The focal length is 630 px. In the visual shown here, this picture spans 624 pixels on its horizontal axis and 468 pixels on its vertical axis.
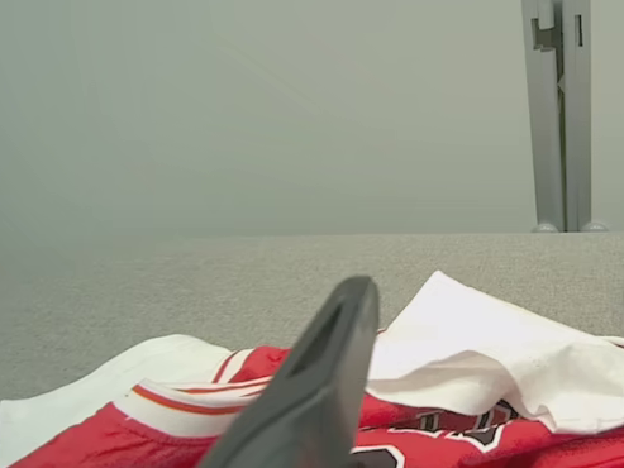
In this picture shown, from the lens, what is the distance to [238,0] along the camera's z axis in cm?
82.6

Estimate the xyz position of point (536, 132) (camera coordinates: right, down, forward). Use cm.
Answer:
(27.4, -12.7, 74.1)

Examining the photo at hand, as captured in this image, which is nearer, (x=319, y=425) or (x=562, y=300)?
(x=319, y=425)

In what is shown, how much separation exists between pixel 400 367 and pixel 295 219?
67.5 centimetres

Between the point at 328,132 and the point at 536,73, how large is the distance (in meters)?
0.284

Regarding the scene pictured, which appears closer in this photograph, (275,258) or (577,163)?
(275,258)

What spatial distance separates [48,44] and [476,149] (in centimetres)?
60.4

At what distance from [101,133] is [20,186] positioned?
0.643 ft

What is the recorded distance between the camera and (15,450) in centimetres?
37.5

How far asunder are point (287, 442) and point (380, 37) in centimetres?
74.5

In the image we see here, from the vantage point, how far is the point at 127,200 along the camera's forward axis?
3.420ft

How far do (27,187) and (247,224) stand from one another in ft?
1.205

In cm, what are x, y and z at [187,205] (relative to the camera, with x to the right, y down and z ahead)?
(-17.4, -4.1, 100.3)

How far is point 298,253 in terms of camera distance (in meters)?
0.550

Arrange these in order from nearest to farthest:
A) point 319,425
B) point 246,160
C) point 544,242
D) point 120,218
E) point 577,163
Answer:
point 319,425 → point 544,242 → point 577,163 → point 246,160 → point 120,218

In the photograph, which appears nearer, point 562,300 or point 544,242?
point 562,300

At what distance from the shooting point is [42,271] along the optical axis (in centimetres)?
63.7

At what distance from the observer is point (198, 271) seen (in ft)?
1.819

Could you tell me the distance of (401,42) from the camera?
0.763 meters

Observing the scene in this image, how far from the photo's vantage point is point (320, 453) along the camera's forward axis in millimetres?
87

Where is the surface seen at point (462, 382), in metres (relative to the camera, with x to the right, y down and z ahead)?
(0.061, 0.062, 0.253)

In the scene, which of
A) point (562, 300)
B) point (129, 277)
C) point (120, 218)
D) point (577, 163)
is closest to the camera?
point (562, 300)

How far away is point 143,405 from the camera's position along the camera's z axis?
306 millimetres
